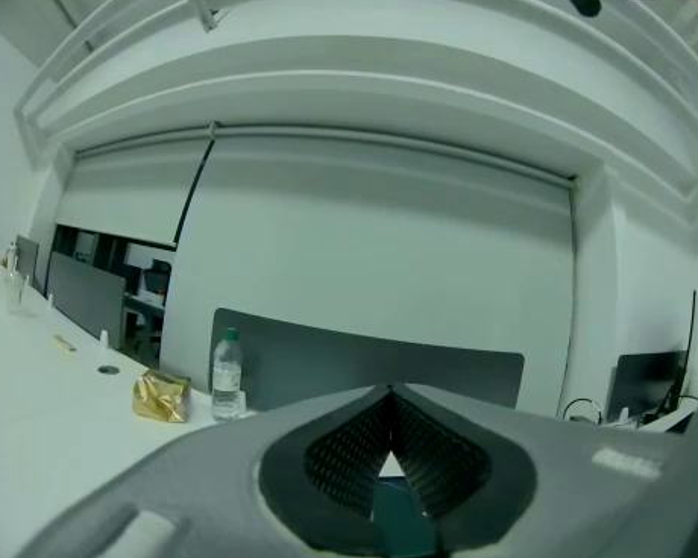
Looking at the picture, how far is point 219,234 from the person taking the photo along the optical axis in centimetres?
92.5

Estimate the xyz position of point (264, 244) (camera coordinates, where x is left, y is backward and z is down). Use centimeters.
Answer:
(33.1, -88.8, -13.1)

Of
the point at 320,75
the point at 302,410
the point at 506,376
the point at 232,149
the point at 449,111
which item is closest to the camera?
the point at 302,410

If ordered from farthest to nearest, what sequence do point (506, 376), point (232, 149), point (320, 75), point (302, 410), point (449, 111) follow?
point (232, 149) → point (320, 75) → point (449, 111) → point (506, 376) → point (302, 410)

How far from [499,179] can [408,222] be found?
46.7 centimetres

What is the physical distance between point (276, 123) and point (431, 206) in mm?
812

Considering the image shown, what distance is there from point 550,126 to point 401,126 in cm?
61.8

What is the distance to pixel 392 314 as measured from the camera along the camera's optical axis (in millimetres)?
791

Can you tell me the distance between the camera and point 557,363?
670 mm

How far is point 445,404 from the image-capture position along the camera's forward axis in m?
0.08

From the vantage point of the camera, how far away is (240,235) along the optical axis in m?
0.91

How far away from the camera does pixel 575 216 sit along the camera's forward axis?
0.71 m

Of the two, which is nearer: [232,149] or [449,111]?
[449,111]

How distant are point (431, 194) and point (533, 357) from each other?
775 mm

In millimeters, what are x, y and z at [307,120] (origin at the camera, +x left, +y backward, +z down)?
(208, -901, -695)

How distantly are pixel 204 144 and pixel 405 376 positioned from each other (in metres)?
1.37

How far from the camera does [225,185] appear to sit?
95.6 cm

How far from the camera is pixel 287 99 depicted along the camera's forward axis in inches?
31.30

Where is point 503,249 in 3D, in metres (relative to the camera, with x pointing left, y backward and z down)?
(-0.596, -0.759, -0.116)

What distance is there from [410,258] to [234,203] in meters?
0.77

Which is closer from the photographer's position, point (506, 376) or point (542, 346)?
point (506, 376)

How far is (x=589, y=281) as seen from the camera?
616 mm
